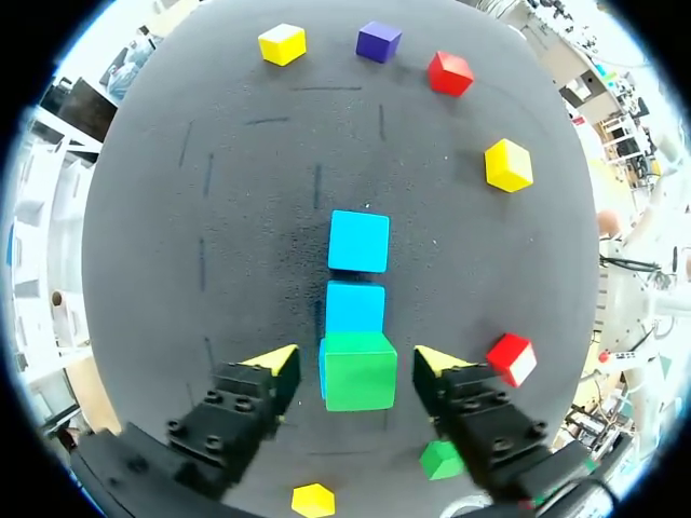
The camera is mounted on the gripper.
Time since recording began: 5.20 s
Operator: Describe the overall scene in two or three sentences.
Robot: A black two-fingered gripper with yellow tips reaches over a dark grey work surface scattered with colourful blocks. Larger blue and green blocks sit in the middle, with smaller yellow, red, purple and green ones around them. Beyond the surface, a bright, cluttered room is visible at the edges of the fisheye view.
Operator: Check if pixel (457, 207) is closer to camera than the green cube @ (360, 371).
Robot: no
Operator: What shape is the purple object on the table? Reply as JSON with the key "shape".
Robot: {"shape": "cube"}
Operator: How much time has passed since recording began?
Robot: 5.20 s have passed since recording began.
